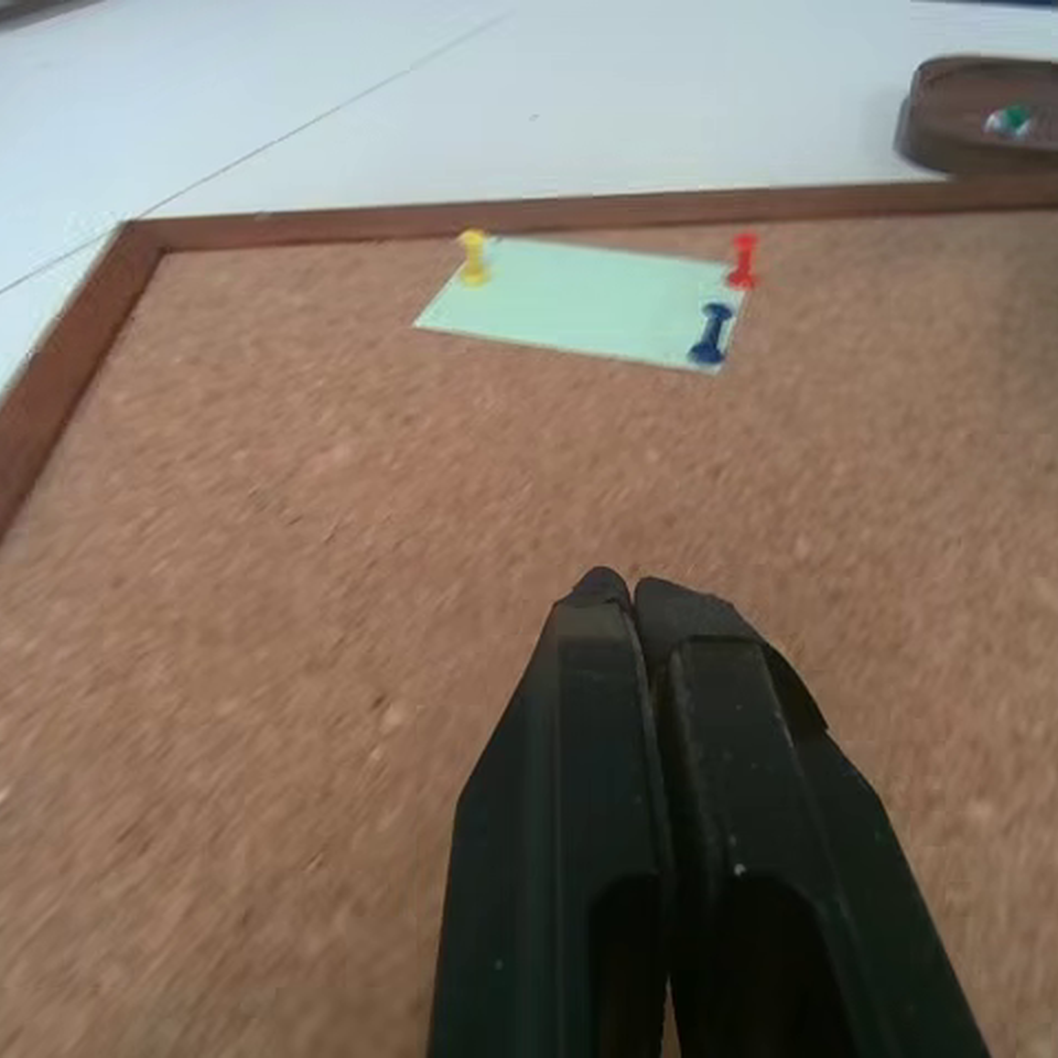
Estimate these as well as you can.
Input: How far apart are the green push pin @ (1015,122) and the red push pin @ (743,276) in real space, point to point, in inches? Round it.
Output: 6
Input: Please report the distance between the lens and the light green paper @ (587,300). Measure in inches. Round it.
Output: 9
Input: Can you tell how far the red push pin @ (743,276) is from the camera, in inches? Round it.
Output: 9
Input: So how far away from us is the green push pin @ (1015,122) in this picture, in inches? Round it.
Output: 11
